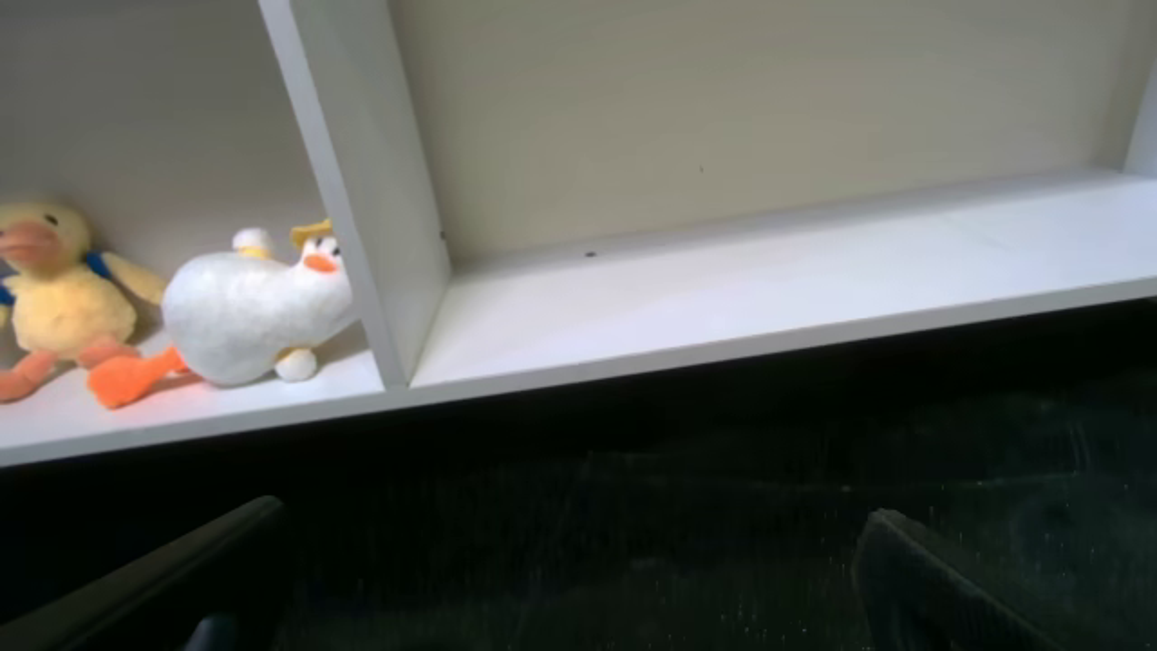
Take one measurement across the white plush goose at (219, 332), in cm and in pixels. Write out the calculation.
Physical size ≈ 7.6 cm
Edges: (208, 255), (227, 384)
Size in pixels = √((227 − 208)² + (384 − 255)²) = 130 px
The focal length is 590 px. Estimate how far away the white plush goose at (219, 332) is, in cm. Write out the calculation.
Depth = focal length × physical size ÷ size in pixels = 590 × 7.6 ÷ 130 = 34.5 cm
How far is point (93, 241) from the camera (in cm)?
44.2
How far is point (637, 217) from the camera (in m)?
0.481
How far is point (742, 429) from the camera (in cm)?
37.7
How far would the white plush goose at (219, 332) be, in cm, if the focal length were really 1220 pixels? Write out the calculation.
Depth = focal length × physical size ÷ size in pixels = 1220 × 7.6 ÷ 130 = 71.3 cm
